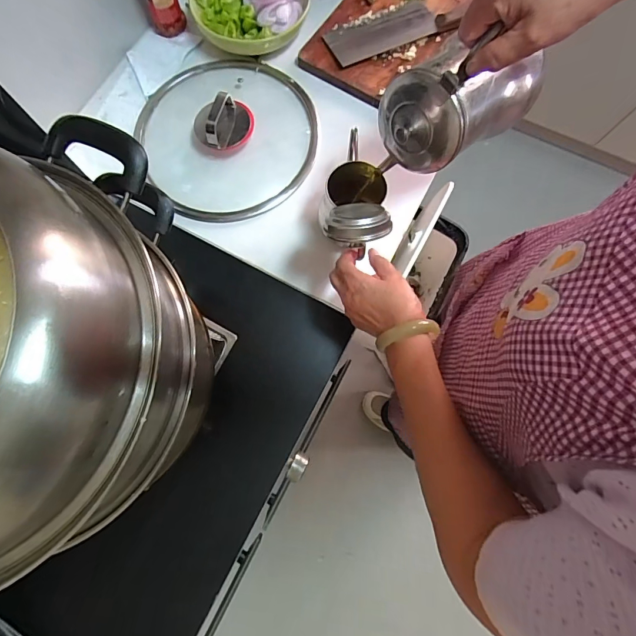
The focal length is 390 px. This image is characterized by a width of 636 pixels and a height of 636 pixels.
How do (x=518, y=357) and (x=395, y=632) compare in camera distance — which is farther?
(x=395, y=632)

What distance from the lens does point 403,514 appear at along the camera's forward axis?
1.298 m

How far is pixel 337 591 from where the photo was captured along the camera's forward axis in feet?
4.134

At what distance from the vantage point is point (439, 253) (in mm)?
830

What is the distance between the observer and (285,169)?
25.00 inches

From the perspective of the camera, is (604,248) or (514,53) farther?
(514,53)

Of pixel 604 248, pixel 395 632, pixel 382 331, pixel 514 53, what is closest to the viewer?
pixel 604 248

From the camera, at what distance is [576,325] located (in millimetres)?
237

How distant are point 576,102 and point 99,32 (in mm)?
1494

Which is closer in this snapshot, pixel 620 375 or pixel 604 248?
pixel 620 375

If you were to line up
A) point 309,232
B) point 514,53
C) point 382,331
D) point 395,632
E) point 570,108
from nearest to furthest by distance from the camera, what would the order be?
1. point 514,53
2. point 382,331
3. point 309,232
4. point 395,632
5. point 570,108

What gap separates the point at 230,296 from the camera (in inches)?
21.99

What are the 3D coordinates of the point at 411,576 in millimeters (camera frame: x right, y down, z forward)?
(275, 775, 1269)

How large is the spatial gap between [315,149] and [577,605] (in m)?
0.613

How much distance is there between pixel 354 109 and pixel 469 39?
0.361m

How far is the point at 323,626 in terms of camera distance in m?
1.235

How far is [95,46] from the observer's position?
2.013 ft

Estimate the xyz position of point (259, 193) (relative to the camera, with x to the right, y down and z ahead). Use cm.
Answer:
(-10.3, -21.7, 66.2)

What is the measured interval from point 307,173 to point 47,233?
1.471ft

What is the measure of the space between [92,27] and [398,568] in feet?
5.071

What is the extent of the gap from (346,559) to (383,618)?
0.180 metres

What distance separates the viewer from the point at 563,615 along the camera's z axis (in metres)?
0.214

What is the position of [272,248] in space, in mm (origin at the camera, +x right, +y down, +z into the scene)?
(-72, -110, 601)
